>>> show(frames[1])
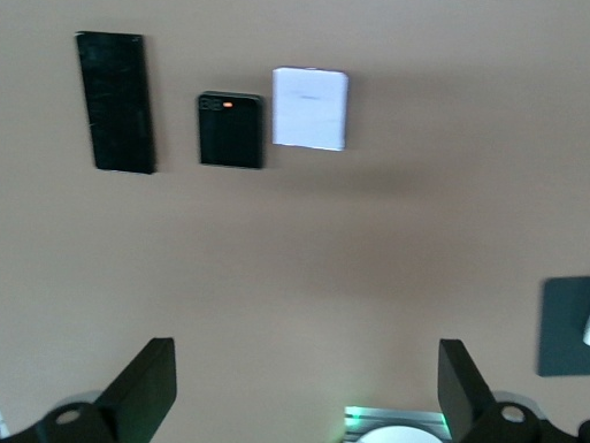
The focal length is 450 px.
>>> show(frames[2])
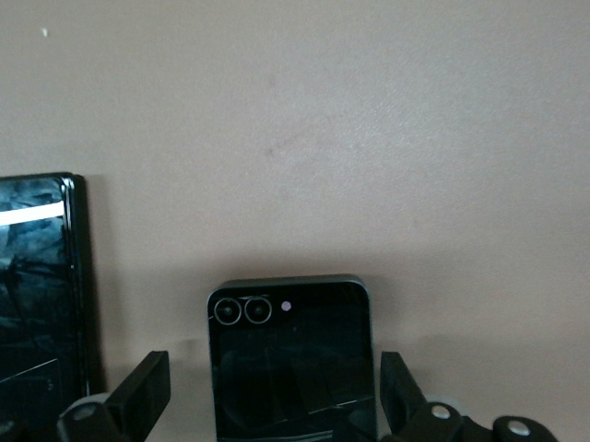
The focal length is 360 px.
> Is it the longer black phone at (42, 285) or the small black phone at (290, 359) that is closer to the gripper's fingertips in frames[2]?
the small black phone
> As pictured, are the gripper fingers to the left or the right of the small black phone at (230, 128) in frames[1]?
right
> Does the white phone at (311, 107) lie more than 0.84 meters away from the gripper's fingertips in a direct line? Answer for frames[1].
no
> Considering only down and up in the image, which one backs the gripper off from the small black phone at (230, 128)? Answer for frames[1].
down
